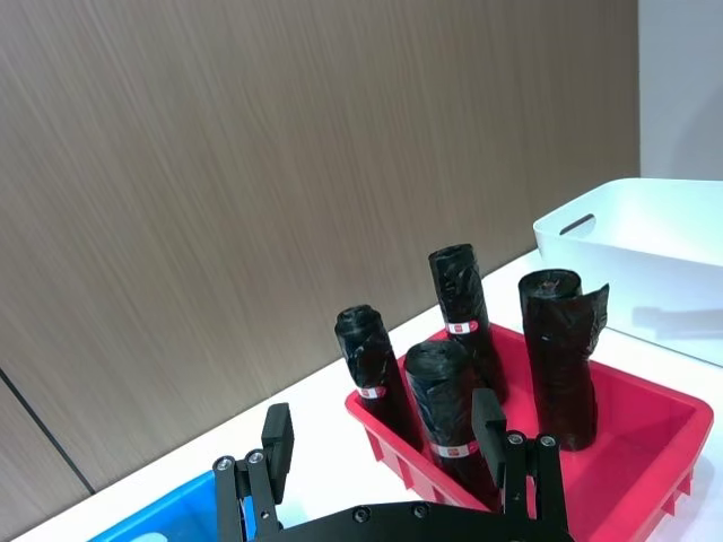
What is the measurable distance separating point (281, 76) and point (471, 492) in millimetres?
448

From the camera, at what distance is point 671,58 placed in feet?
2.37

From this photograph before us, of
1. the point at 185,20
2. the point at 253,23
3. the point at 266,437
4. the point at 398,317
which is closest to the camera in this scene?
the point at 266,437

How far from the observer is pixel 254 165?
19.88 inches

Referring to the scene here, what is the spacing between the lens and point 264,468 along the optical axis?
15.4cm

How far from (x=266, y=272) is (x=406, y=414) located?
243mm

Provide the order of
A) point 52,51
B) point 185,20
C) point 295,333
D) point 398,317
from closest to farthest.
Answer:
point 52,51 → point 185,20 → point 295,333 → point 398,317

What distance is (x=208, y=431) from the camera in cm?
55.2

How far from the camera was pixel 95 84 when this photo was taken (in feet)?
1.37

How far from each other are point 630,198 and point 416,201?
297mm

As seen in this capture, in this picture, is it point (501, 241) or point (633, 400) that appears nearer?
point (633, 400)

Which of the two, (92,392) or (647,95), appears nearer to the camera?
(92,392)

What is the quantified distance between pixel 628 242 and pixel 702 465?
1.196 ft

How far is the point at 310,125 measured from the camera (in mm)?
524

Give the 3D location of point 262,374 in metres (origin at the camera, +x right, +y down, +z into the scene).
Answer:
(-0.129, 0.141, 0.570)

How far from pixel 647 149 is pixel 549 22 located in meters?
0.33

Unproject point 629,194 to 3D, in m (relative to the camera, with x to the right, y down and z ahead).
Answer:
(0.368, -0.096, 0.610)

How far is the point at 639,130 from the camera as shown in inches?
31.91

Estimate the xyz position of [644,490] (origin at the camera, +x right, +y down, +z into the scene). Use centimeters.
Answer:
(17.3, 13.9, 27.1)

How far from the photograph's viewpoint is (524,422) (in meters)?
0.43

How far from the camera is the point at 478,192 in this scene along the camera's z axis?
0.67 m

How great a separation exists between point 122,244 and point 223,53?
22.5 cm

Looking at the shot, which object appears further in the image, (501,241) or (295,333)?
(501,241)
